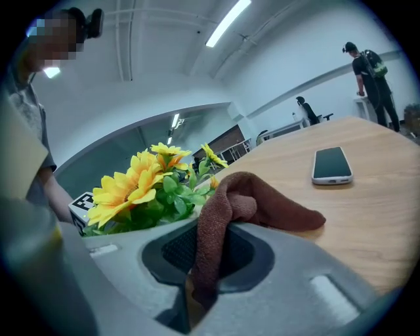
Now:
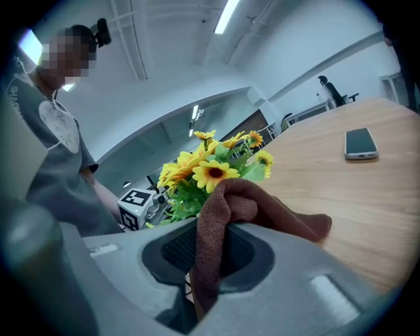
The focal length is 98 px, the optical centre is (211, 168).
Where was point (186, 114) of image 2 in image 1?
[165, 121]
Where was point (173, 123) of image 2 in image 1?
[152, 128]
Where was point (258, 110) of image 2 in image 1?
[237, 125]
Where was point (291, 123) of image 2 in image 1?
[265, 139]
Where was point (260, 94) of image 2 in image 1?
[239, 110]
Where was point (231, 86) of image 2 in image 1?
[213, 99]
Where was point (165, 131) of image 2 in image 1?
[142, 136]
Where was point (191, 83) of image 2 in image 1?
[174, 91]
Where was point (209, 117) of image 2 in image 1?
[188, 127]
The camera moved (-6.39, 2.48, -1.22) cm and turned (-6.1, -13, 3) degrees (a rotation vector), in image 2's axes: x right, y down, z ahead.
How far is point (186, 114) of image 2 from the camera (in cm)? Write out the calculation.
In image 1: (165, 121)
Lens distortion: too large to triangulate
Depth ≈ 448.9 cm
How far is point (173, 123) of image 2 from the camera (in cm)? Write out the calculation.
In image 1: (152, 128)
Lens distortion: too large to triangulate
Depth ≈ 462.9 cm
